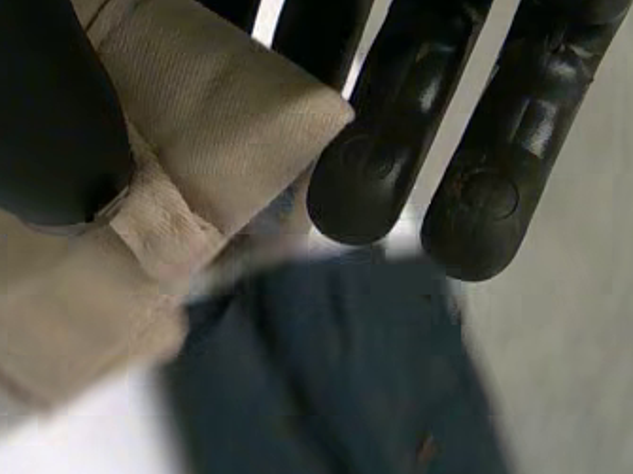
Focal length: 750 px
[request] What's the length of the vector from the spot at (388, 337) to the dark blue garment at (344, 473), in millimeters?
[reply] I get 96 mm.
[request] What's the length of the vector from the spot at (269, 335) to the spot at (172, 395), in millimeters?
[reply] I get 49 mm.
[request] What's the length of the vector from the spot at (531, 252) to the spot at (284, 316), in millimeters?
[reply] I get 417 mm.
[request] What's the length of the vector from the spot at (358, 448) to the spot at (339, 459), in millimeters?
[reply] I get 12 mm.
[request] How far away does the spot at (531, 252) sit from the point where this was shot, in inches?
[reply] The depth is 26.7 in.
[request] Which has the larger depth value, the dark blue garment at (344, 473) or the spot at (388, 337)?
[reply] Probably the spot at (388, 337).
